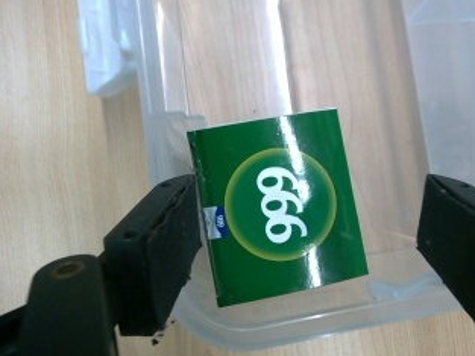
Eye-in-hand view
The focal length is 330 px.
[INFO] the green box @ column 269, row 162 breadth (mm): 72
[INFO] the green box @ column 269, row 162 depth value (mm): 160
